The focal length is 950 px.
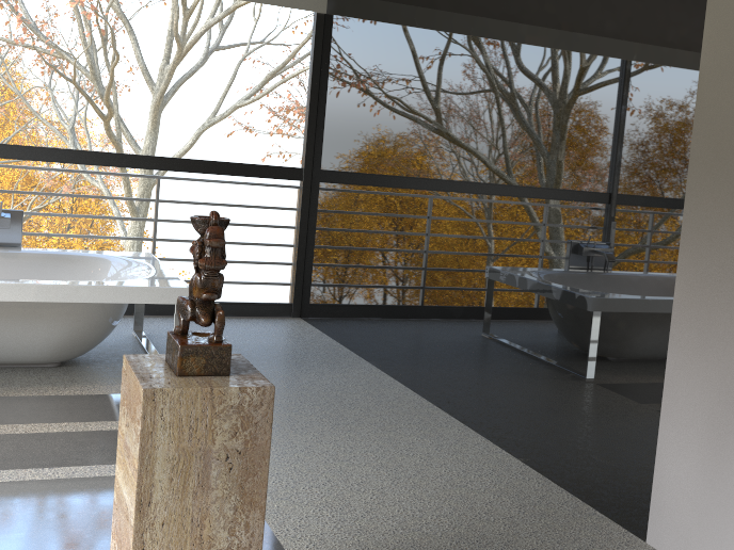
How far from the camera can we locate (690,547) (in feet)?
9.90

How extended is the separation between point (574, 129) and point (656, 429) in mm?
1219

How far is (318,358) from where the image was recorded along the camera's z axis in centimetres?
564

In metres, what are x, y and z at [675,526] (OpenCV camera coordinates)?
(1.01, 0.82, 3.08)

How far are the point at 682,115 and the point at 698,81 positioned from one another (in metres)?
0.13

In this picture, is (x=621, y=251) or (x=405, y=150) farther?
(x=405, y=150)

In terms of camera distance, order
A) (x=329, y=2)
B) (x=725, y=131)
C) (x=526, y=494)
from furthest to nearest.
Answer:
(x=329, y=2) → (x=526, y=494) → (x=725, y=131)

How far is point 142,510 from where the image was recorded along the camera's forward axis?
2.09 metres

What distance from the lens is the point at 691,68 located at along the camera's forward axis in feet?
10.0

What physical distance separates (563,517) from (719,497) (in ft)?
2.16

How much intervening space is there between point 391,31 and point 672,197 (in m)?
2.78

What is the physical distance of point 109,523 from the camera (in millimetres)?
3074

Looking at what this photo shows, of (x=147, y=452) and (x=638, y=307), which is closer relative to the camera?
(x=147, y=452)

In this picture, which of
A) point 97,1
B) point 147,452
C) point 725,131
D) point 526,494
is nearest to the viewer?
point 147,452

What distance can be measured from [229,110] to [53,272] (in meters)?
13.9

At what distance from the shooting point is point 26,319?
15.3ft

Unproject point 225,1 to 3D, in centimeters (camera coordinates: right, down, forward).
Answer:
(-125, -243, 838)

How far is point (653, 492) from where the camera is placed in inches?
126

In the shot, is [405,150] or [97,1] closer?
[405,150]

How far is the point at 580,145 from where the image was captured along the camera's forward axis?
3.64m

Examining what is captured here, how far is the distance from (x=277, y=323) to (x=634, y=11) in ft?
12.7

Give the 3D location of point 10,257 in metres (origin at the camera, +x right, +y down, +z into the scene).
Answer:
(-2.00, -0.10, 5.44)

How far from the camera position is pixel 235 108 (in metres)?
19.2
